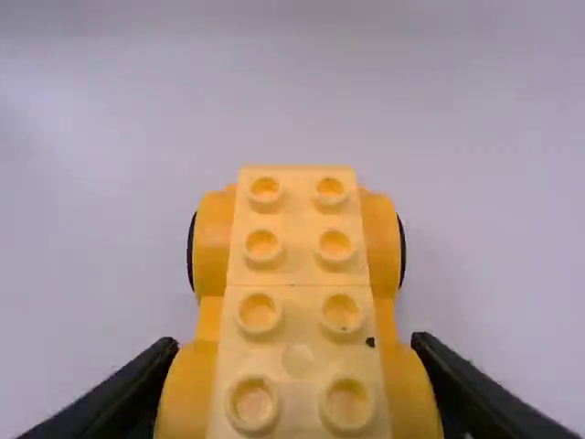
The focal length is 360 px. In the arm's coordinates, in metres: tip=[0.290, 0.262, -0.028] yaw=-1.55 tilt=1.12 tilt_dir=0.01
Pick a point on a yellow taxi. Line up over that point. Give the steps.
Yellow taxi: at (298, 274)
Where the gripper would land: (296, 355)
Offset right in the picture ≈ 0.000 m
Offset up in the picture ≈ 0.008 m
Picture right, in the arm's axes = (cos(yaw), sin(yaw)) = (cos(-1.55), sin(-1.55)) = (0.021, -1.000)
Picture up, in the arm's axes = (-sin(yaw), cos(yaw)) = (1.000, 0.021)
Move = offset right × picture right + offset up × picture up = 0.000 × (0.021, -1.000) + 0.008 × (1.000, 0.021) = (0.008, 0.000) m
New position = tip + move = (0.290, 0.262) + (0.008, 0.000) = (0.298, 0.262) m
Distance to move = √(0.008² + 0.000²) = 0.008 m
Lined up before moving (within 0.02 m)? 0.008 < 0.02, so yes
